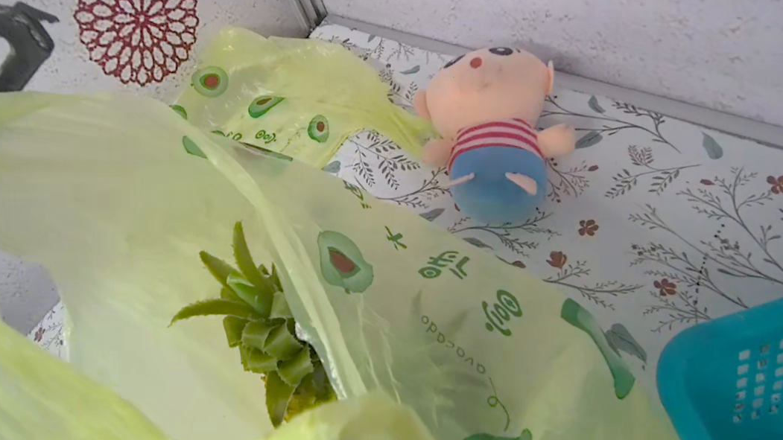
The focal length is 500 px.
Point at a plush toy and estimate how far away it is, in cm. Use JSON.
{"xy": [482, 100], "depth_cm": 46.8}
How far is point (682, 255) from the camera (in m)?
0.41
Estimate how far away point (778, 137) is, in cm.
44.1
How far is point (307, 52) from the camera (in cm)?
73.3
